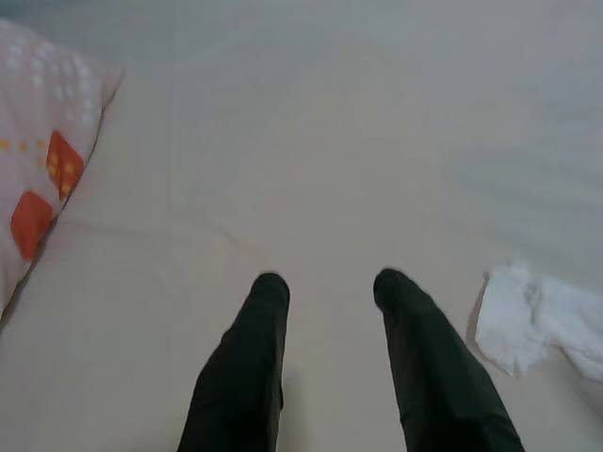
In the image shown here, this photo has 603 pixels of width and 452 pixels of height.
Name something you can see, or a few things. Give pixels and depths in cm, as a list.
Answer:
- tissue (537, 321): 24.6 cm

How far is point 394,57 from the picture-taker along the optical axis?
0.479 meters

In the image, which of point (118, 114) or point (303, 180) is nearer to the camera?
point (303, 180)

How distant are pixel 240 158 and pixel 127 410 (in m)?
0.244

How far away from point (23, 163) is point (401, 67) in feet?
1.360

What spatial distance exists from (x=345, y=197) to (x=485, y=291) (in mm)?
137

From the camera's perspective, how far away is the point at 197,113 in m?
0.461

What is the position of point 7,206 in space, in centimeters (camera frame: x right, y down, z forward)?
(-25.2, -1.4, 32.2)

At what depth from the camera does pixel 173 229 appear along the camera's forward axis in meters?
0.347

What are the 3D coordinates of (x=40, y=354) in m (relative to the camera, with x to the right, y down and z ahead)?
(-0.201, 0.099, 0.288)

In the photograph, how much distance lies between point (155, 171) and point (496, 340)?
0.347 metres

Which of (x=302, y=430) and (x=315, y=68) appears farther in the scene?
(x=315, y=68)

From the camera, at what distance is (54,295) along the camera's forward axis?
32.1 centimetres

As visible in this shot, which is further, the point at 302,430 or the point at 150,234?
the point at 150,234

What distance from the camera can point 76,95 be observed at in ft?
1.477

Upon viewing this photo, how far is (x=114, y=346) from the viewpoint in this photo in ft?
0.926

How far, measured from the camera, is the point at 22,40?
1.386ft

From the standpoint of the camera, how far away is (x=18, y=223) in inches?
12.95
